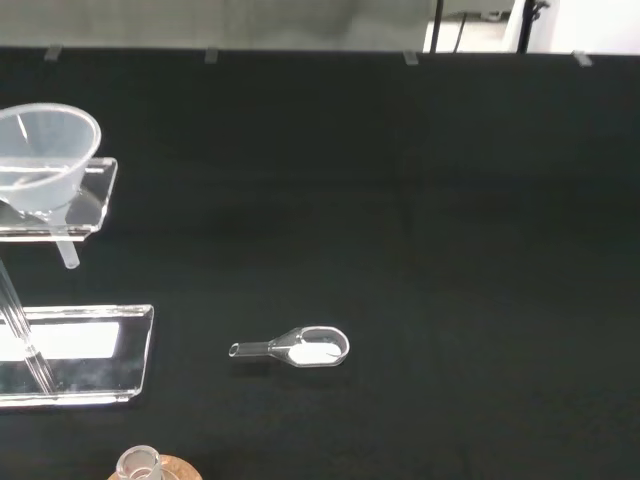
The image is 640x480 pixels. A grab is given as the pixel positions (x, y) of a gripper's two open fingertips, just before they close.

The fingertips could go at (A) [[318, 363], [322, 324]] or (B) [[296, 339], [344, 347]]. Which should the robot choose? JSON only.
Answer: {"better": "A", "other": "too_narrow"}

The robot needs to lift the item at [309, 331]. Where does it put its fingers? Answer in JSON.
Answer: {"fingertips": [[308, 325], [313, 366]]}

